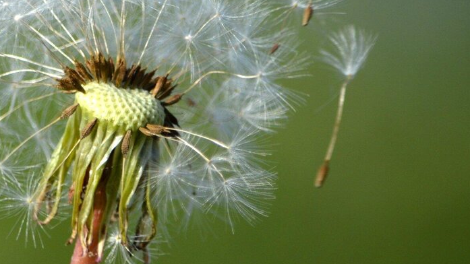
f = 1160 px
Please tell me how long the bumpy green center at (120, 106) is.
Roughly 1.0 centimeters.
